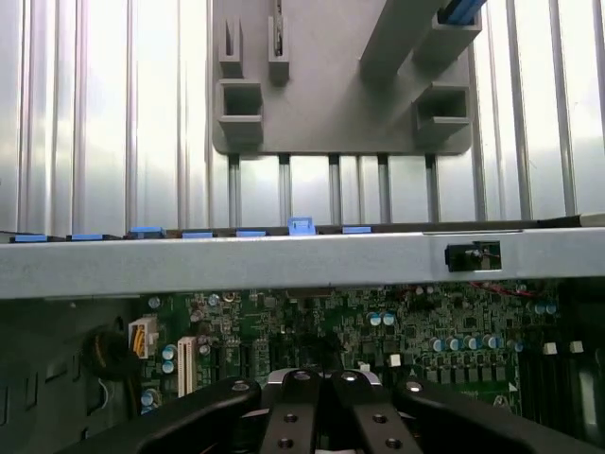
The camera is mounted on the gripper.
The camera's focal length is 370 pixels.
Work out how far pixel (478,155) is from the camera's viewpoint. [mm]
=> About 308 millimetres.
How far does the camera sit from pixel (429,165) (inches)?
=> About 12.1 inches.
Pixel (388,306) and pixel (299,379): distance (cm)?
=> About 17.6 centimetres.
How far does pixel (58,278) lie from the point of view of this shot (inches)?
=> About 4.5 inches.
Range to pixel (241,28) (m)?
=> About 0.286 metres.
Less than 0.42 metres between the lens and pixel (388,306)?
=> Yes.
